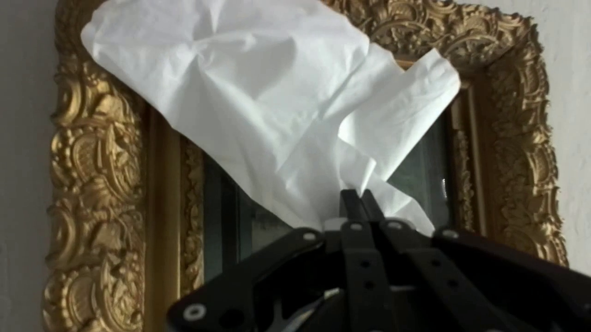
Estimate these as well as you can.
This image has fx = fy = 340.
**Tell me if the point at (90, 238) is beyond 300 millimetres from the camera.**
No

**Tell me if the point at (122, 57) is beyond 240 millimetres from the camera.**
No

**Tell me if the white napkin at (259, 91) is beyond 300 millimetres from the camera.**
No

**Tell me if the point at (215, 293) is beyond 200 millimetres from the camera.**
No

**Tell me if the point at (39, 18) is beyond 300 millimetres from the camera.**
No

